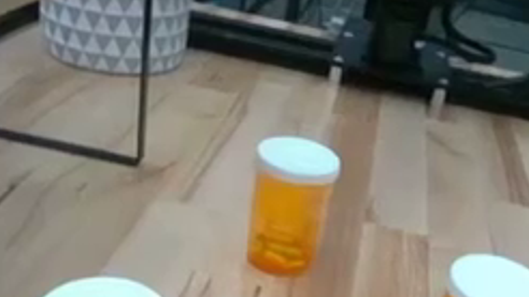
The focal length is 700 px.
To make the potted plant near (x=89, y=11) as far from the camera as the orange white-capped bottle near (x=299, y=166), which way would the potted plant need to move, toward the camera or away from the camera? Answer in JSON.
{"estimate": "toward the camera"}
If the arms must not cross, with one working from the image's left and the other from its right, which object goes to the left arm, the potted plant or the orange white-capped bottle near (x=299, y=166)? Answer in JSON.
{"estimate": "the potted plant"}
Gust hitting the potted plant on its outward-facing side: would it move right or left in the photo? Answer in JSON.
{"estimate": "right"}
Imagine walking toward the camera from a point far beyond both objects along its line of sight. Which would you reach second, the potted plant or the orange white-capped bottle near (x=299, y=166)? Answer in JSON.
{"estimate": "the orange white-capped bottle"}
To crop the potted plant out of the photo while keeping the orange white-capped bottle near (x=299, y=166), which edge should you trim from: top or bottom? Answer in JSON.
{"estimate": "top"}
